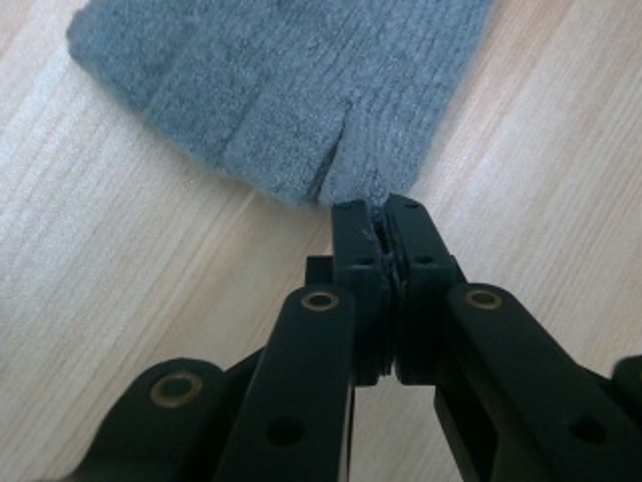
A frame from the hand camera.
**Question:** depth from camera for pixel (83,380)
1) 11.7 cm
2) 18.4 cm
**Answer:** 1) 11.7 cm

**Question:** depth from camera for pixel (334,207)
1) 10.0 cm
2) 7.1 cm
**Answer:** 1) 10.0 cm

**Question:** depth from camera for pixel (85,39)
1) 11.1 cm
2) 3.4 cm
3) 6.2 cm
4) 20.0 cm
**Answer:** 1) 11.1 cm

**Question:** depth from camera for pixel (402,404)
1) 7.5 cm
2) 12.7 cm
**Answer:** 2) 12.7 cm

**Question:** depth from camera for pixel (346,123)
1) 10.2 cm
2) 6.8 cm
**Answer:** 1) 10.2 cm

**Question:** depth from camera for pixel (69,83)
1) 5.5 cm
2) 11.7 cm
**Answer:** 2) 11.7 cm

